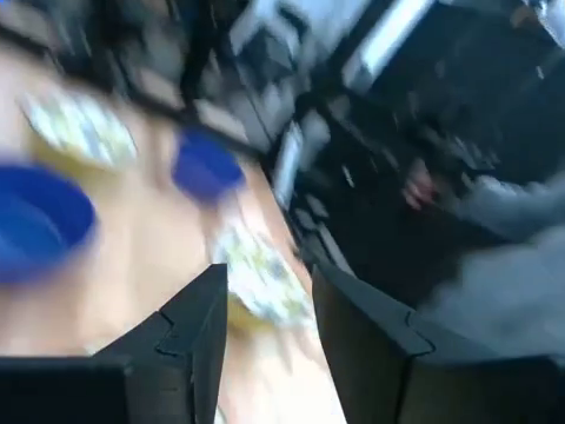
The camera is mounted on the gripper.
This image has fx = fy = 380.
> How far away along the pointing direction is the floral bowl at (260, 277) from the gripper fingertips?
11.7 in
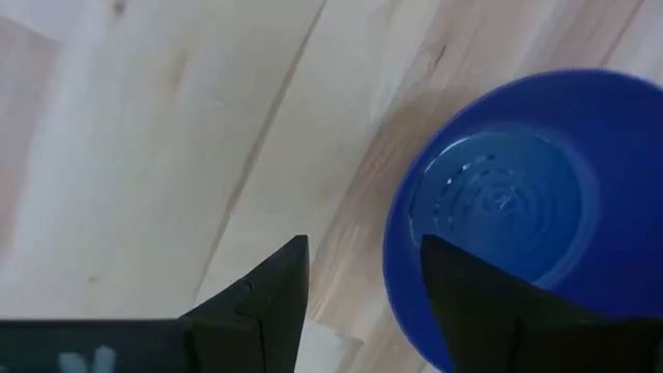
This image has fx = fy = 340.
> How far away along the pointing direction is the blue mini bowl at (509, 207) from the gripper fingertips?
1.7 in
